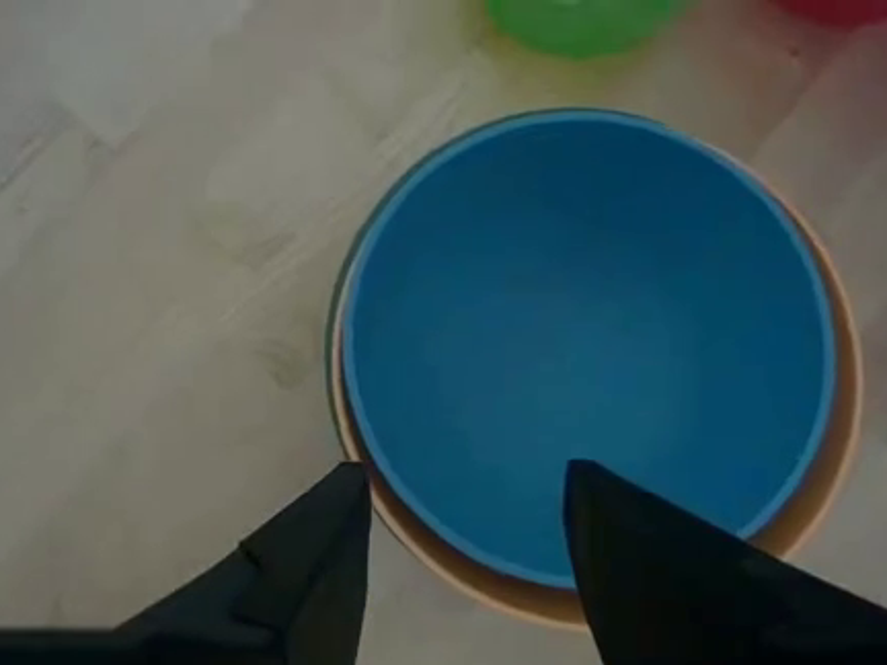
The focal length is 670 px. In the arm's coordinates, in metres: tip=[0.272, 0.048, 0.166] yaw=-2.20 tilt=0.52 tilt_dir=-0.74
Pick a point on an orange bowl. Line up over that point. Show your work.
Orange bowl: at (832, 444)
Going straight down, the gripper lands at: (412, 489)
Error right in the picture ≈ 0.128 m
Error up in the picture ≈ 0.013 m
Picture right, in the arm's axes = (cos(yaw), sin(yaw)) = (cos(-2.20), sin(-2.20)) = (-0.589, -0.808)
Picture up, in the arm's axes = (-sin(yaw), cos(yaw)) = (0.808, -0.589)
Move = error right · picture right + error up · picture up = 0.128 · (-0.589, -0.808) + 0.013 · (0.808, -0.589) = (-0.065, -0.111) m
Target = tip + move = (0.272, 0.048) + (-0.065, -0.111) = (0.207, -0.063) m
Length of the move = √((-0.065)² + (-0.111)²) = 0.129 m
Lined up already (within 0.02 m)? 0.129 ≥ 0.02, so no
